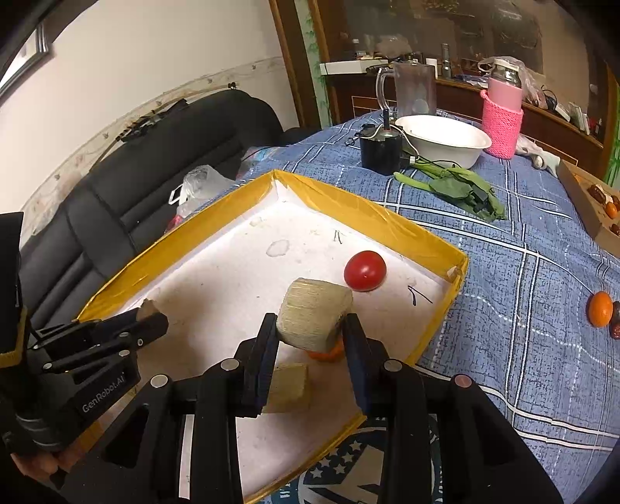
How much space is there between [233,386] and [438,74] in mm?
1010

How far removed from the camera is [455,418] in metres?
0.049

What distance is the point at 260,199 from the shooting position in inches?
10.65

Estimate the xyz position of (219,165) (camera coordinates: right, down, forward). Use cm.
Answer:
(-36.9, -39.0, 89.8)

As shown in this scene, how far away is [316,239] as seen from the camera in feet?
0.755

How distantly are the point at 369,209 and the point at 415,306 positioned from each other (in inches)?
3.45

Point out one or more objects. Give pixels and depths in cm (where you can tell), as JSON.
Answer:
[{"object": "white foam tray", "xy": [446, 268], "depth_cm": 15.7}, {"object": "orange fruit", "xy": [327, 357]}, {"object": "larger chunk", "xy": [313, 315], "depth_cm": 10.4}, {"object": "red tomato", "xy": [364, 269], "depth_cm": 16.8}]

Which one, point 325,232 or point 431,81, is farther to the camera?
point 431,81

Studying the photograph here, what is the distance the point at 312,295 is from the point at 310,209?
0.161m

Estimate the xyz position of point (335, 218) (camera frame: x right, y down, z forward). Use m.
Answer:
(0.027, -0.040, 0.233)

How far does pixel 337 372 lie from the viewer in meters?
0.143

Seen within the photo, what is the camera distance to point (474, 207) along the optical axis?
0.696 feet

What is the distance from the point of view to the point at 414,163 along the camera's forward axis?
280 millimetres

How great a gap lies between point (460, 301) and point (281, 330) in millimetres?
140

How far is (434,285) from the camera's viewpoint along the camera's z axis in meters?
0.171

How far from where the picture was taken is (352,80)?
787 millimetres

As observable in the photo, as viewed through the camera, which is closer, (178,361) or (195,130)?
(178,361)
